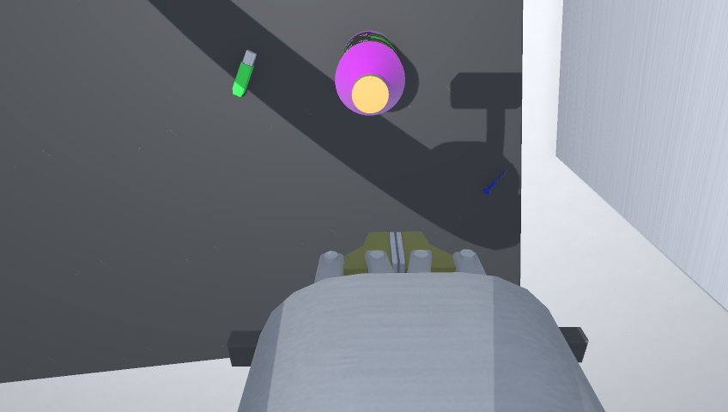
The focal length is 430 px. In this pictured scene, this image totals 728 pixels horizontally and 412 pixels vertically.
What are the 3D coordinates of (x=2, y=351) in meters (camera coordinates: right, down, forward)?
(-0.636, 0.256, 0.747)

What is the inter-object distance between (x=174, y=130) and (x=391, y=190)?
0.301 m

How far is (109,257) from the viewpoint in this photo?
654 millimetres

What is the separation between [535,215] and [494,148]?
934 mm

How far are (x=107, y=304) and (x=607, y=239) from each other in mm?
1457

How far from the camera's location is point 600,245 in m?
1.457

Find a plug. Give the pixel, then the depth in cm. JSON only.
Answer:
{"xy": [244, 74], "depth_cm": 51.4}

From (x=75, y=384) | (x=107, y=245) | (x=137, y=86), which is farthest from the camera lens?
(x=75, y=384)

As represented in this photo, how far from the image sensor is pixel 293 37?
0.507 metres

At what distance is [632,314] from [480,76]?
148.5 centimetres

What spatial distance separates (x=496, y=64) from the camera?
0.519m

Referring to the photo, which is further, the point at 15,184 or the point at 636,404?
the point at 636,404

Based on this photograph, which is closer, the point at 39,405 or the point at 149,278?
the point at 149,278

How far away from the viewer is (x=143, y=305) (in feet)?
2.288

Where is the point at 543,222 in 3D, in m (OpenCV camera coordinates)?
(0.600, 0.056, 1.419)

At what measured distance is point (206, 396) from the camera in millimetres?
1824

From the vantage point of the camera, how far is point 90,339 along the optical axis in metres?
0.732

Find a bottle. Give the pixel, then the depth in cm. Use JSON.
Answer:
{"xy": [369, 65], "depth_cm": 36.4}

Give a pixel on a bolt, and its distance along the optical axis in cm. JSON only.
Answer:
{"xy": [493, 183], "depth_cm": 58.2}

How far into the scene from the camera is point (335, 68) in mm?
523
